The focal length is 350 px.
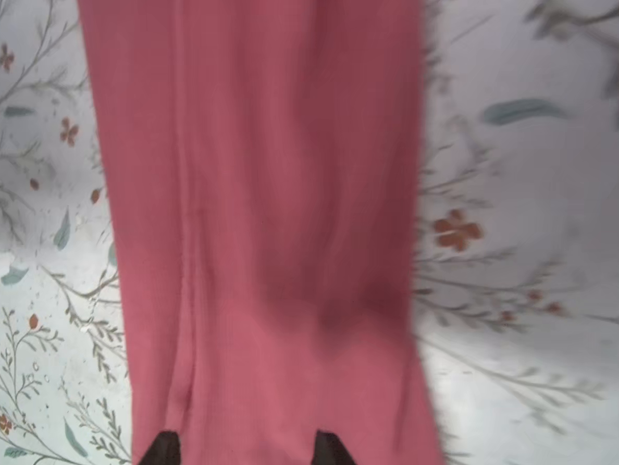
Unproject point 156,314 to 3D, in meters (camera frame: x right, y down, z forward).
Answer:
(-0.079, 0.040, 0.167)

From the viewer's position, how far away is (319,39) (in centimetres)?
13.4

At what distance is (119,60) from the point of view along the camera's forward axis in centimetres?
16.0

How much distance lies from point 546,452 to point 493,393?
0.081 ft

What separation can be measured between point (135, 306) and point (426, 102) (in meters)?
0.158

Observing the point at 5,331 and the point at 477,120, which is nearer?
the point at 477,120

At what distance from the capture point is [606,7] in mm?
121

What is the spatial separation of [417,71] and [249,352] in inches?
4.81

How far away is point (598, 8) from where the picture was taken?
12.1 centimetres

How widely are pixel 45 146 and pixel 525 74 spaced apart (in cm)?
22.6

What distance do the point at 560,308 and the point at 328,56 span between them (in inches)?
4.42

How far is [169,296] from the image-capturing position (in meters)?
0.163

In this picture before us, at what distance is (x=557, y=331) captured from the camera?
13.2 cm

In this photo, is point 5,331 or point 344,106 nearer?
point 344,106

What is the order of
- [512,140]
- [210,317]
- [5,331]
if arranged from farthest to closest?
[5,331], [210,317], [512,140]

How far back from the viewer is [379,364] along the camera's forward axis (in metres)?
0.142

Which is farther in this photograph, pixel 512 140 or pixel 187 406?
pixel 187 406

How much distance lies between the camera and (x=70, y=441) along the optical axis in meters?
0.205

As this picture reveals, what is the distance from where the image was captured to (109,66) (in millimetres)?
162

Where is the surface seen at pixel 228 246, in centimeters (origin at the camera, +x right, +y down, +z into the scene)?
(-3.6, 0.6, 14.9)

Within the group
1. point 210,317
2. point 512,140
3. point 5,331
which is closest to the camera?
point 512,140

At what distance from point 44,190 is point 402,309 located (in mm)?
204

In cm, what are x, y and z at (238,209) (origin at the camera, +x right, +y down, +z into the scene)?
(-3.1, -0.9, 14.5)
